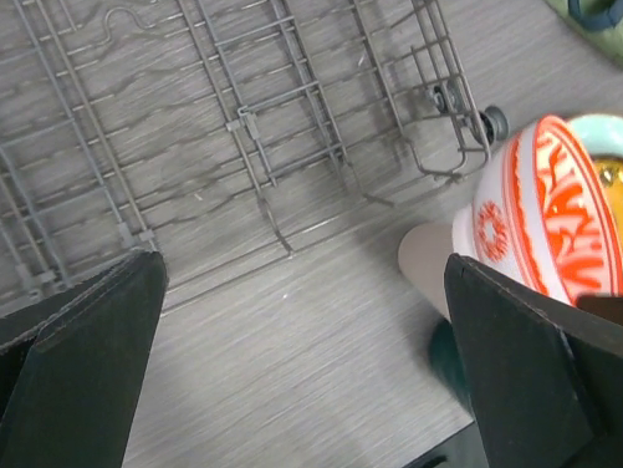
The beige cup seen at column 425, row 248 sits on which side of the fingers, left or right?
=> Right
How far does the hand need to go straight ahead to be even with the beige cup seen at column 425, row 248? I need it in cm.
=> 14.0 centimeters
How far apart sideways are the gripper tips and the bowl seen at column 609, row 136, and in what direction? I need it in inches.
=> Right 11.3 inches
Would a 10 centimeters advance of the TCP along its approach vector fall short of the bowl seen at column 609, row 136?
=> Yes
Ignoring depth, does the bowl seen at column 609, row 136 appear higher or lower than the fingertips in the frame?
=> Higher
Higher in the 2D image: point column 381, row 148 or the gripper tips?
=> Point column 381, row 148
